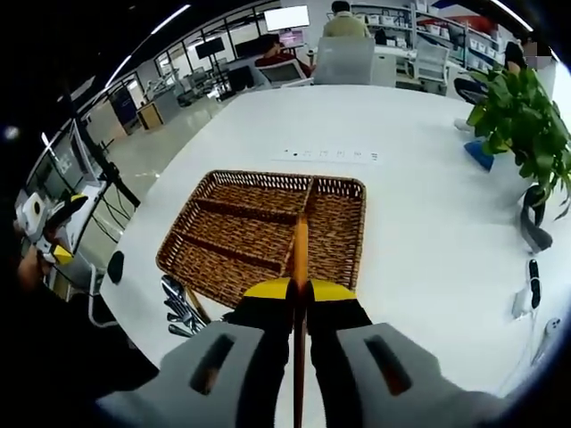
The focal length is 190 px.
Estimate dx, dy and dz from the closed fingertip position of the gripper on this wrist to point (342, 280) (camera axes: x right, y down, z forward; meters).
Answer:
(0.059, 0.067, 0.132)

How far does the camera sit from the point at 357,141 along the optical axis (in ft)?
1.58

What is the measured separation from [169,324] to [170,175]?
49.8 cm

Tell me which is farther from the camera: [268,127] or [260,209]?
[268,127]

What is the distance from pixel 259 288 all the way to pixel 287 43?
312.7 centimetres

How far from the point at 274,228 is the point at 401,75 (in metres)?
3.16

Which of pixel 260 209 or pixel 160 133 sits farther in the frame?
pixel 160 133

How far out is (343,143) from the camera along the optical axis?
48.3 centimetres

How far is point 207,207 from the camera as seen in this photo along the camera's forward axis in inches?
15.21

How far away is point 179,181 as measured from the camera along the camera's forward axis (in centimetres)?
52.3

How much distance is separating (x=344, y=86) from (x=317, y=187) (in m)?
0.70

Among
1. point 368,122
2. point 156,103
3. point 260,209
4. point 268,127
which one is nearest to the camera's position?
point 260,209

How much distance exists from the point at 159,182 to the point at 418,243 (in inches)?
30.40

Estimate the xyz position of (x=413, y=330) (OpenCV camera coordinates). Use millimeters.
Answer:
(172, 192, 186)

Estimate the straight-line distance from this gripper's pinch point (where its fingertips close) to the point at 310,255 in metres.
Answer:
0.17

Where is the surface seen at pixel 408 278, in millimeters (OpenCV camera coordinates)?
(177, 125, 241)

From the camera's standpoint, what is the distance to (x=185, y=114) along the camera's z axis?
377.0 centimetres

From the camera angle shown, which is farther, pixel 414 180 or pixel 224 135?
pixel 224 135

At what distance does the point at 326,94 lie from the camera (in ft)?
2.43

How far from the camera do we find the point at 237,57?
11.414 ft

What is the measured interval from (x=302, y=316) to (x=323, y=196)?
28.8cm

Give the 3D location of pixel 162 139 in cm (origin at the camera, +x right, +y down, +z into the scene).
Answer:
(-276.6, -124.3, 308.9)

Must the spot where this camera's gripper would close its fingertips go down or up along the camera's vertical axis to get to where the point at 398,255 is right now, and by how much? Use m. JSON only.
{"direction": "down", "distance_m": 0.038}

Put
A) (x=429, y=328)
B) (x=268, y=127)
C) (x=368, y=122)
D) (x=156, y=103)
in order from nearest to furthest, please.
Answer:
(x=429, y=328) → (x=368, y=122) → (x=268, y=127) → (x=156, y=103)

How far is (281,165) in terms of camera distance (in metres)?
0.47

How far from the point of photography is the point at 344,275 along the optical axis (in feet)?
0.86

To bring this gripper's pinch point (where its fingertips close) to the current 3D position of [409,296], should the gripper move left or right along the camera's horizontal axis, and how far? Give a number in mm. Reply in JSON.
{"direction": "right", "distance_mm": 161}
